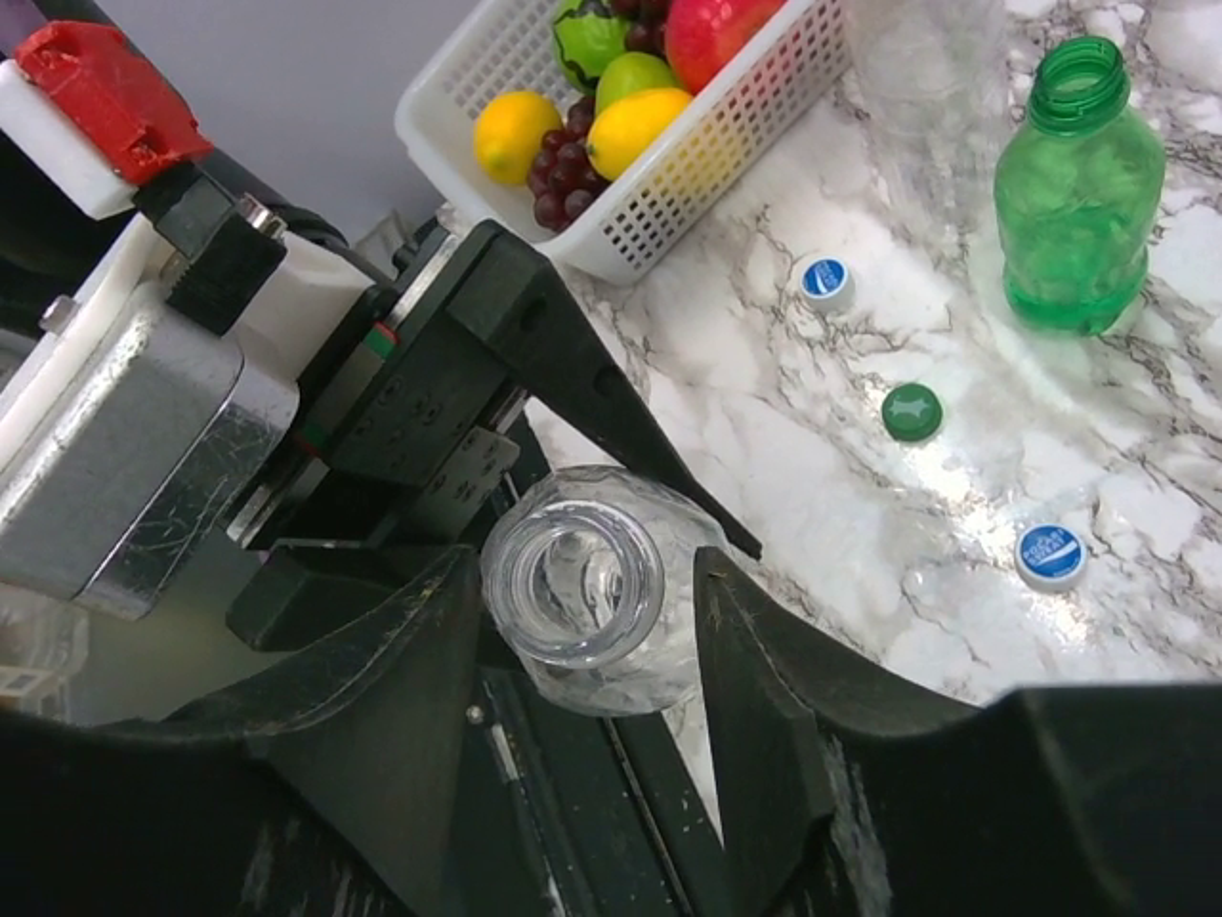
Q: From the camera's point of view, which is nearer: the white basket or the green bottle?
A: The green bottle
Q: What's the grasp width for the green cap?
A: About 1.2 inches
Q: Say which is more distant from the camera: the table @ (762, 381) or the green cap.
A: The table
